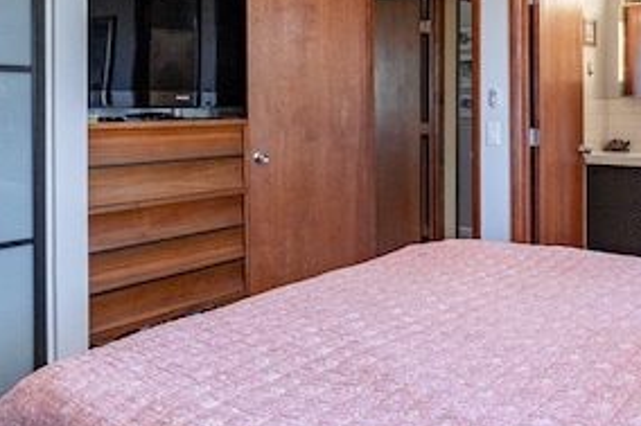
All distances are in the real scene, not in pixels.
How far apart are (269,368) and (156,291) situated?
7.69ft

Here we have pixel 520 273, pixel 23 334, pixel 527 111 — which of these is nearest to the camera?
pixel 520 273

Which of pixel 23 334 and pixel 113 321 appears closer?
pixel 23 334

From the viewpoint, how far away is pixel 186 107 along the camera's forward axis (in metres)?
3.57

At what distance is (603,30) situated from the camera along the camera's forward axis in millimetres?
4524

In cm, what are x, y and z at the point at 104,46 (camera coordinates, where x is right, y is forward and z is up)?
(-97, 323, 78)

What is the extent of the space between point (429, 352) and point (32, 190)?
1.93 metres

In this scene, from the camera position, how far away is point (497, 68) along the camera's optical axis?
3.44m

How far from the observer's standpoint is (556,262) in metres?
2.14

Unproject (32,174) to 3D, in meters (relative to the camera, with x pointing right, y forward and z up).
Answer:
(-1.06, 2.77, 0.17)

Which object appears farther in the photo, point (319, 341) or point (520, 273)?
point (520, 273)

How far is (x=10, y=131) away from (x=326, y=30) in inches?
71.9

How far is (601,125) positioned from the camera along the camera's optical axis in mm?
4639

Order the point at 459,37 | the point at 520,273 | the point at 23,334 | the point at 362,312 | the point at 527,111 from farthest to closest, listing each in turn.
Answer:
the point at 459,37 > the point at 527,111 > the point at 23,334 > the point at 520,273 > the point at 362,312

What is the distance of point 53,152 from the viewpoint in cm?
280

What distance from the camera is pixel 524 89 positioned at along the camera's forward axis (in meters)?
3.39

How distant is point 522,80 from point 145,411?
2732 mm

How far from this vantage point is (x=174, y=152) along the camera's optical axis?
3.46m

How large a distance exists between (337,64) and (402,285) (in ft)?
7.66

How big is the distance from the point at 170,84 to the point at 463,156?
2724 mm

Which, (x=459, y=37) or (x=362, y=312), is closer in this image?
(x=362, y=312)

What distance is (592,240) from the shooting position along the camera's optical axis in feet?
14.0

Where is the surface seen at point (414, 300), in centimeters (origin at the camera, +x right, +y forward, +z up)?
(25, 176, -22)
